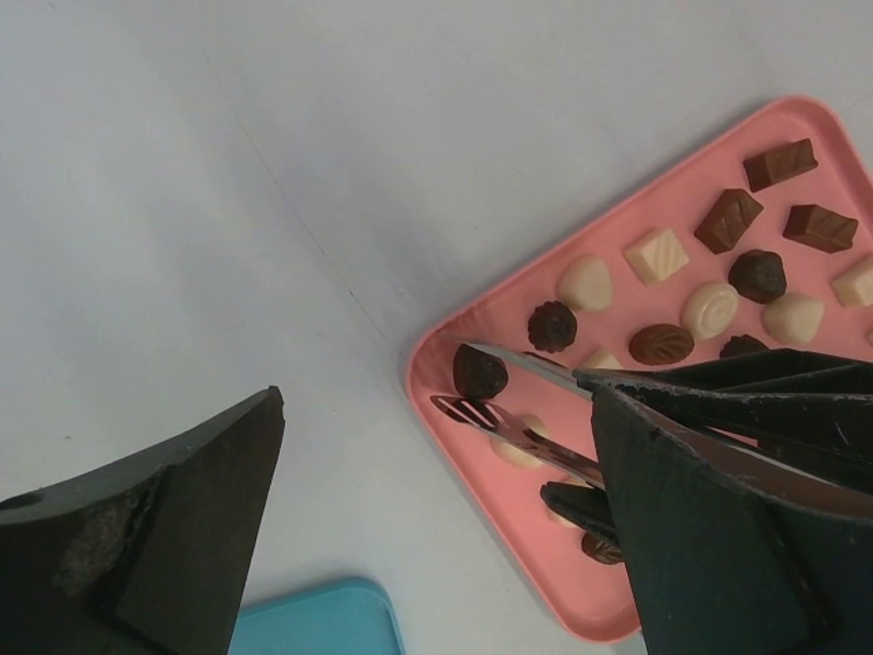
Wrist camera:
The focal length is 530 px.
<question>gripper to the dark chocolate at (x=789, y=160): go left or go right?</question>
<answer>right</answer>
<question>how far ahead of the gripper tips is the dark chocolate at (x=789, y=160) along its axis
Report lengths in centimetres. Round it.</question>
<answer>19 centimetres</answer>
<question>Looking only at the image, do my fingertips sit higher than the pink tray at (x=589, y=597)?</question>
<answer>yes</answer>
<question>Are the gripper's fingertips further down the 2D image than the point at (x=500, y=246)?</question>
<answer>yes</answer>
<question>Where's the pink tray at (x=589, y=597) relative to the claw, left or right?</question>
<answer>right</answer>
